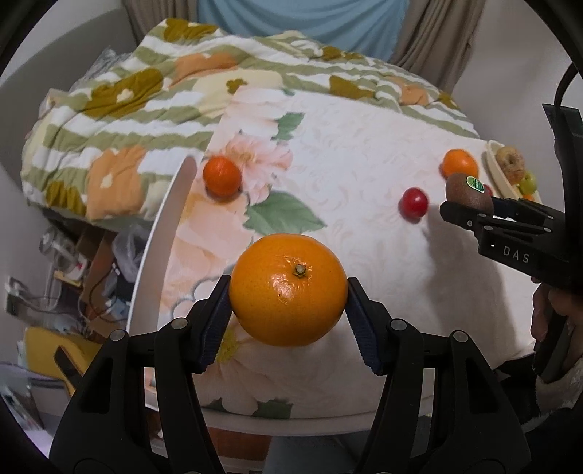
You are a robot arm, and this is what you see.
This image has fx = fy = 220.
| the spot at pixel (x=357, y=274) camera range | 17.7 cm |
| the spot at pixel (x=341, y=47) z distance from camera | 112.8 cm |
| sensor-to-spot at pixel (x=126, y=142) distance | 47.6 cm |
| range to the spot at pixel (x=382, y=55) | 112.9 cm |
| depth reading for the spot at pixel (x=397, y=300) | 16.8 cm |
